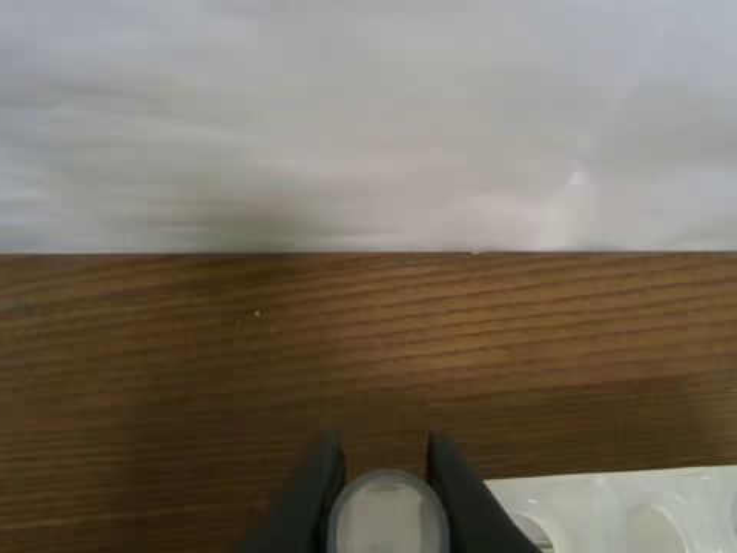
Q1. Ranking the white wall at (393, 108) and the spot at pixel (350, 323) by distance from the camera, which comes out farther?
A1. spot at pixel (350, 323)

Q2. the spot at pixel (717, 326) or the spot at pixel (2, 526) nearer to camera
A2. spot at pixel (2, 526)

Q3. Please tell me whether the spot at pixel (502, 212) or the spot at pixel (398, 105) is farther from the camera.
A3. spot at pixel (502, 212)

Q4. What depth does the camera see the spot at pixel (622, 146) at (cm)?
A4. 22.4

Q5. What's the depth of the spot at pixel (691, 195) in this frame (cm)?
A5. 25.2

